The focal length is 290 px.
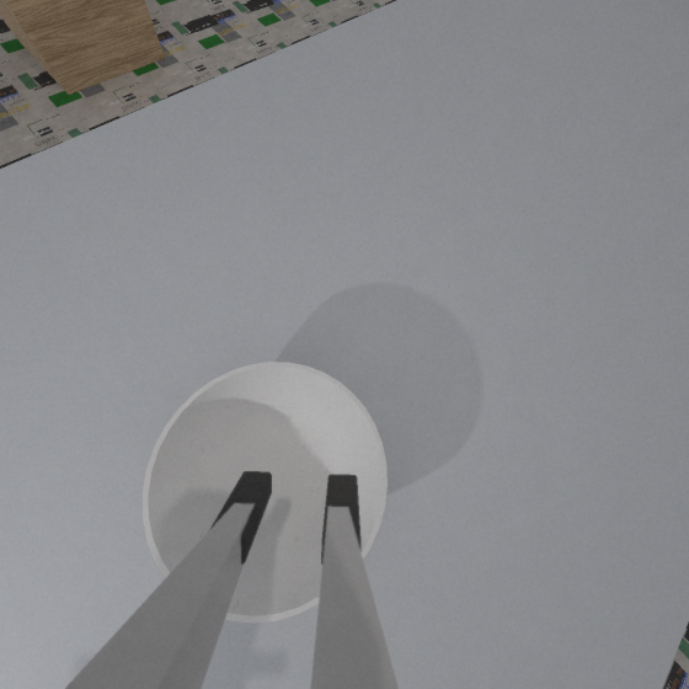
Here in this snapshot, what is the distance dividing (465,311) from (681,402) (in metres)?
0.229

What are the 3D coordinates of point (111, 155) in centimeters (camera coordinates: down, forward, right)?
(-17.2, 26.7, -21.2)

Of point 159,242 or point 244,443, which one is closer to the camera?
point 244,443

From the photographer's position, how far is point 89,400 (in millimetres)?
209

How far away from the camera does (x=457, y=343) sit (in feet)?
0.870

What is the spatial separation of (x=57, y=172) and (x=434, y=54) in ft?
1.462

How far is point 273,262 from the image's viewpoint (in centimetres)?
26.1

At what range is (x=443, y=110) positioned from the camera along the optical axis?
35.0 centimetres

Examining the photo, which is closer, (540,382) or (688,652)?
(540,382)

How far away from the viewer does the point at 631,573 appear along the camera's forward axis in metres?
0.231

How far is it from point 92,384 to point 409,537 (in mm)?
256

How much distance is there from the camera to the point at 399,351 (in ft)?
0.836

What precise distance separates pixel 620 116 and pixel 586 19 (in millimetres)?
205

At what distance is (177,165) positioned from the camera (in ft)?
0.899

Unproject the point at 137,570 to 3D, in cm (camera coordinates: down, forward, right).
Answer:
(14.4, 18.6, -13.2)

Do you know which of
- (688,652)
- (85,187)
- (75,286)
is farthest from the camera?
(688,652)

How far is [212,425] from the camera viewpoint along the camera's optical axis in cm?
19.9

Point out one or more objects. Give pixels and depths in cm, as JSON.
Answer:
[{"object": "bowl", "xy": [279, 439], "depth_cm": 21.7}]
